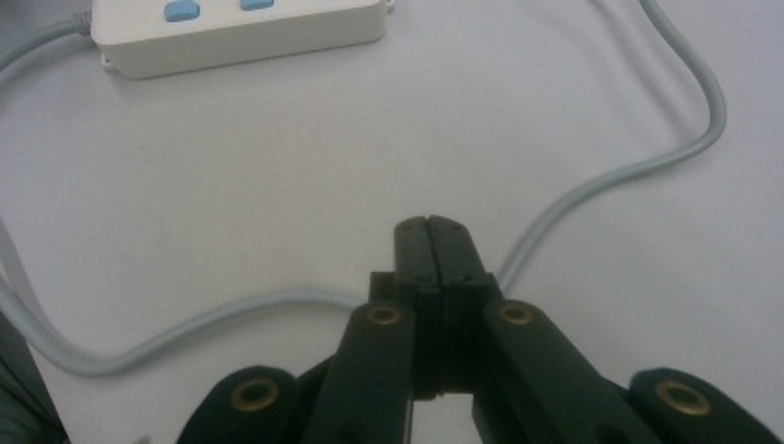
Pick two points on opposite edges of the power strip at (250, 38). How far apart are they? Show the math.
Actual size ~ 16.0 cm
Endpoints: (93, 38), (379, 38)
Size in pixels = 379 - 93 = 286 px
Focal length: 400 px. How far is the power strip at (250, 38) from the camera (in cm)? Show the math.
Depth = focal length * actual size / size in pixels = 400 * 16.0 / 286 = 22.4 cm
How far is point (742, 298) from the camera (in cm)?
19.7
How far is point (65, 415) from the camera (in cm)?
17.5
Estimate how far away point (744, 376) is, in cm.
18.5
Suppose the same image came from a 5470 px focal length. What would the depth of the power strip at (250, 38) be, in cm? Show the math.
Depth = focal length * actual size / size in pixels = 5470 * 16.0 / 286 = 306.0 cm
